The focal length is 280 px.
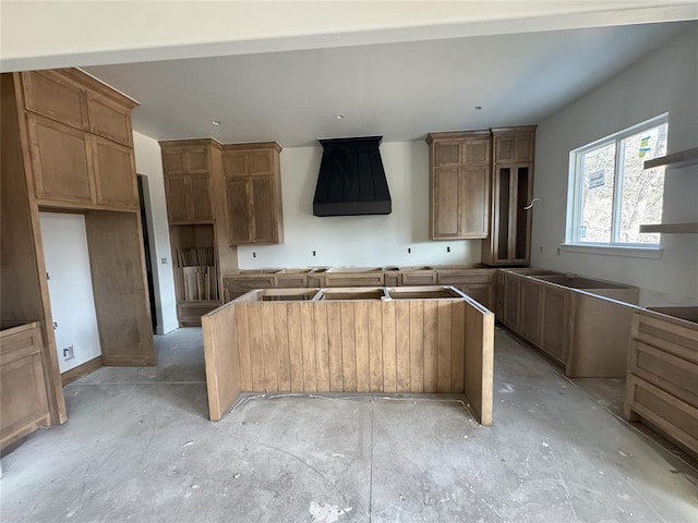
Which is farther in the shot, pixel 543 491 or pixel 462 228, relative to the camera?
pixel 462 228

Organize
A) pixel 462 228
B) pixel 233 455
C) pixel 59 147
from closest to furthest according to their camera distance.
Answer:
pixel 233 455 < pixel 59 147 < pixel 462 228

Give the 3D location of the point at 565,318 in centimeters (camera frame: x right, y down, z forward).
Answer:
(209, 55, 274)

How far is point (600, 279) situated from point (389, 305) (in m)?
2.45

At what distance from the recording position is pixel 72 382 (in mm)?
2885

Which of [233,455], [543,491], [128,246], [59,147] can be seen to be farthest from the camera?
[128,246]

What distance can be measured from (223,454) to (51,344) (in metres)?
1.58

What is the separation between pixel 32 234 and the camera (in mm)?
2062

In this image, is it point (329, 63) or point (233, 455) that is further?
point (329, 63)

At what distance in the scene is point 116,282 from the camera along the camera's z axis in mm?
3193

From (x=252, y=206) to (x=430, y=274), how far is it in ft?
9.89

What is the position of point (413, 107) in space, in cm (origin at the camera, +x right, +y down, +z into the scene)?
(77, -183, 338)

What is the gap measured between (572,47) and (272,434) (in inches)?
148

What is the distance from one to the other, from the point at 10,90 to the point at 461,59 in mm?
3403

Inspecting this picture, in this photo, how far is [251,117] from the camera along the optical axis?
3.50 metres

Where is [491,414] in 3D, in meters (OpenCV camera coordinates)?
(1.03, 1.11, 2.06)

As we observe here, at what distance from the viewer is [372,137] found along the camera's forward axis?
4.40 m

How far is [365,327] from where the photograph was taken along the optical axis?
2436 mm

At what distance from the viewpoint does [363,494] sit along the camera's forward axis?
1.54 meters

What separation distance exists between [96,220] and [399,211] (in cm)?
402

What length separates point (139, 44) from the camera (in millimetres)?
1322

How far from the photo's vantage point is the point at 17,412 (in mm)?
1949

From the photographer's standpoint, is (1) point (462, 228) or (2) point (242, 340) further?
(1) point (462, 228)
